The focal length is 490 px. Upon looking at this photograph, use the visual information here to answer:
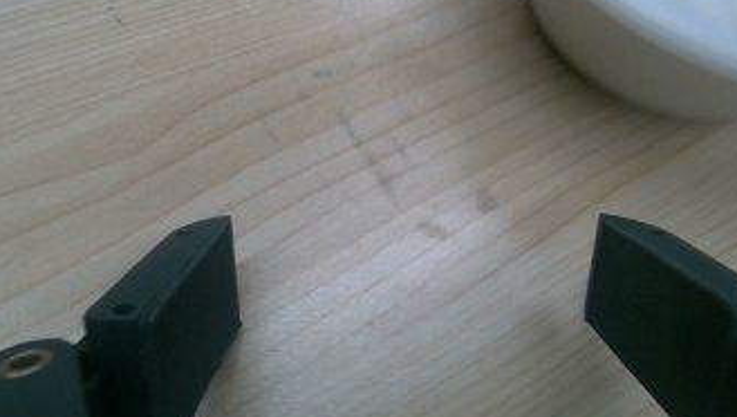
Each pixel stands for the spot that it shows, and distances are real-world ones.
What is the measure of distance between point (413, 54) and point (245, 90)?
50 mm

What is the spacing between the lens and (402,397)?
105 mm

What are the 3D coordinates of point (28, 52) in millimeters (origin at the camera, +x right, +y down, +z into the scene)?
(-93, -43, 132)

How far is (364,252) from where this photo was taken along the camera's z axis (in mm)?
118

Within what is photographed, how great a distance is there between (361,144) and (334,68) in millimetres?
26

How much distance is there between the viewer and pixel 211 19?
0.143 meters

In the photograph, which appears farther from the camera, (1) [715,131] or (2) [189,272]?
(1) [715,131]

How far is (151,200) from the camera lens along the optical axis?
11.7 cm

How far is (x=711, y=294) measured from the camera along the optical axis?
67 mm

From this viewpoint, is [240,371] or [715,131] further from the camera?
[715,131]

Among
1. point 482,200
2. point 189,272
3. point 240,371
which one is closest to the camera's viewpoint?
point 189,272

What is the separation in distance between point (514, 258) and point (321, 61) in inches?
2.99

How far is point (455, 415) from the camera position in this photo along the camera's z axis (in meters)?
0.105

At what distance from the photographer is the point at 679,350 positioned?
0.238 feet

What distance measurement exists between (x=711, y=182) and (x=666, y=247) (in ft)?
0.245

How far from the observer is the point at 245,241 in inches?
4.59

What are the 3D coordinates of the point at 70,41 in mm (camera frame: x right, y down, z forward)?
(-83, -47, 135)

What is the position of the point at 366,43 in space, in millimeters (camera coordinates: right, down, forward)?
(-1, -48, 144)

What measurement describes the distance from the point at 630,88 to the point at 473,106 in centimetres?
4.1

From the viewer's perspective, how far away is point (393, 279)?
11.6cm

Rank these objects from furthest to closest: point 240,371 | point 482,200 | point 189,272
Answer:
point 482,200 → point 240,371 → point 189,272

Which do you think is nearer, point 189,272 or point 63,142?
point 189,272
